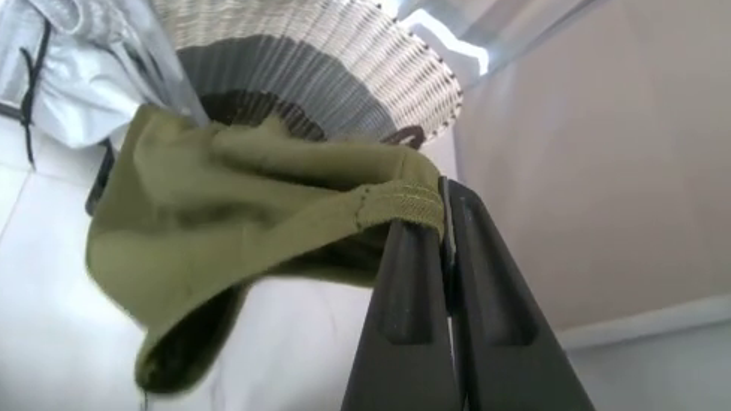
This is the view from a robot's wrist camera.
### What distance separates pixel <615, 171> from the camera in m? Digits only.
0.997

### How much larger is the depth of pixel <618, 76> than that of pixel <627, 275> in m? Digits only.
0.150

### Pixel <371, 12> — depth in m? Digits only.
0.763

### Range to pixel <361, 0> in m? Digits only.
0.748

### Give the 3D distance separating pixel <615, 171> and pixel <649, 410>. Use m. Digits only.
0.473

### Estimate the distance between the camera and pixel <649, 410>. Use m. Digits only.
0.825

### Checking: how far is pixel <2, 65> from my camera right now in m? Digits only.
0.520

### Based on this photo, what's the distance between pixel <627, 275> and pixel <361, 0> in m? Digits only.
0.708

